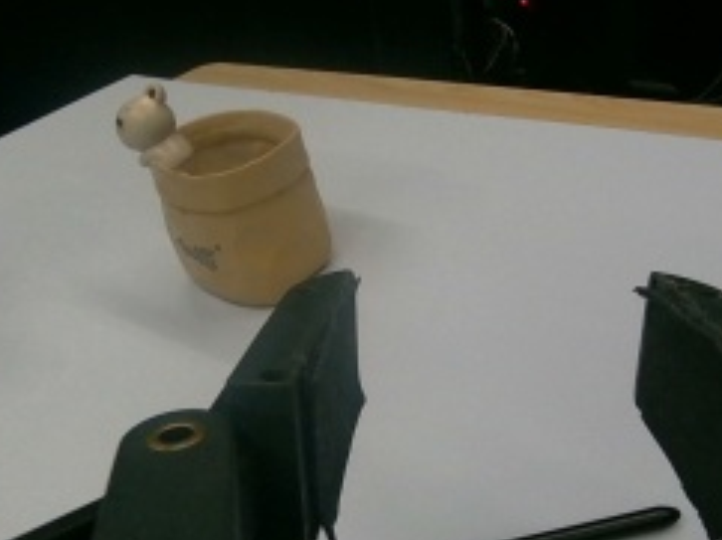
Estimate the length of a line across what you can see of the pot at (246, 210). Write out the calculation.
True size ≈ 7.6 cm
Edges: (167, 232), (316, 187)
Size in the image = √((316 - 167)² + (232 - 187)²) = 156 px
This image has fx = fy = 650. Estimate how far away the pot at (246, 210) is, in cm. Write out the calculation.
Distance from the camera = focal length × true size / size in the image = 650 × 7.6 / 156 = 31.7 cm
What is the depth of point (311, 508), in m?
0.078
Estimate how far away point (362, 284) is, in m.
0.335
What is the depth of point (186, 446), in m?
0.067
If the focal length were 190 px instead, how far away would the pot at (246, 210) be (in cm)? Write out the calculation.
Distance from the camera = focal length × true size / size in the image = 190 × 7.6 / 156 = 9.3 cm
